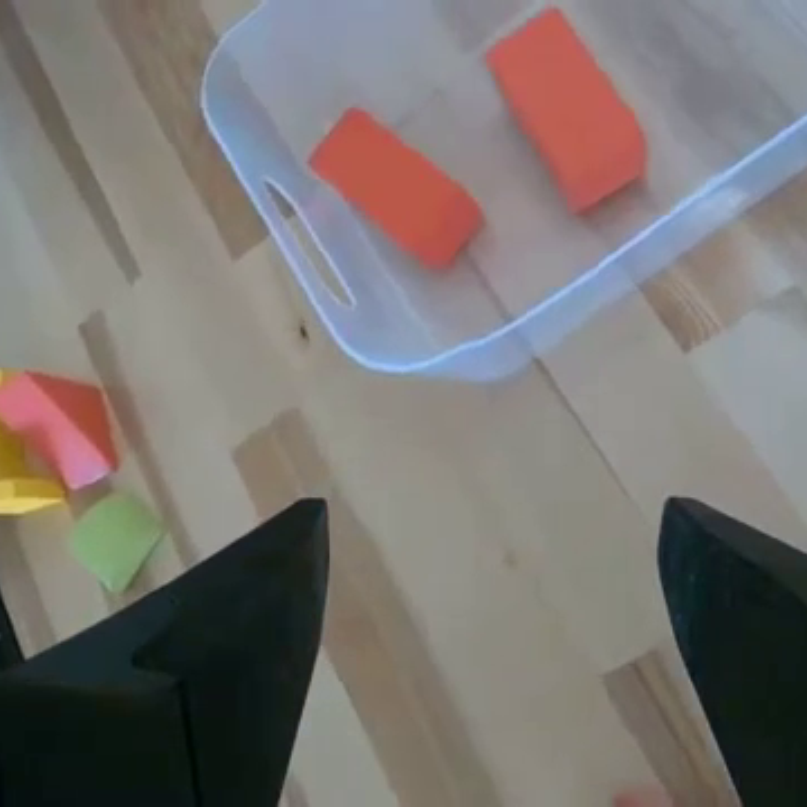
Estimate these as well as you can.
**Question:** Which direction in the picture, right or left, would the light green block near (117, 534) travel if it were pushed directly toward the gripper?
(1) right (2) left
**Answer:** 1

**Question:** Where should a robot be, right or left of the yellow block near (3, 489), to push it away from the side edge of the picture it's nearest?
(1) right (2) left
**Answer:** 2

